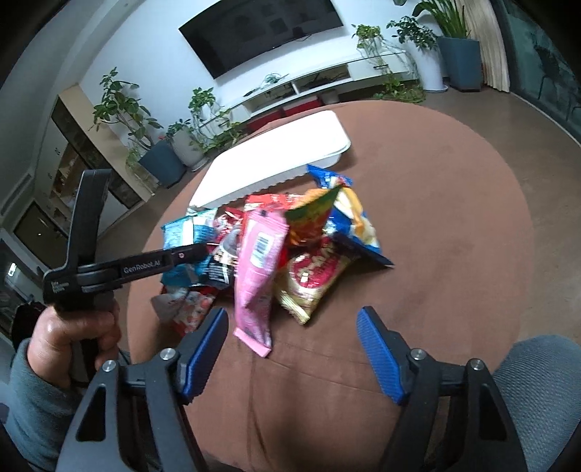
<question>What's the distance between the spot at pixel (x=143, y=259) and the spot at pixel (x=124, y=171)?
(A) 325 cm (B) 572 cm</question>
<answer>A</answer>
<question>which one closer to camera, the spot at pixel (x=143, y=259) or the spot at pixel (x=450, y=322)?
(A) the spot at pixel (x=450, y=322) (B) the spot at pixel (x=143, y=259)</question>
<answer>A</answer>
<question>Which has more distance from the camera: the spot at pixel (x=168, y=226) or the spot at pixel (x=124, y=171)?
(A) the spot at pixel (x=168, y=226) (B) the spot at pixel (x=124, y=171)</question>
<answer>B</answer>
<question>Find which of the spot at pixel (x=276, y=89) and the spot at pixel (x=447, y=206) lies farther from the camera.
(A) the spot at pixel (x=276, y=89) (B) the spot at pixel (x=447, y=206)</question>
<answer>A</answer>
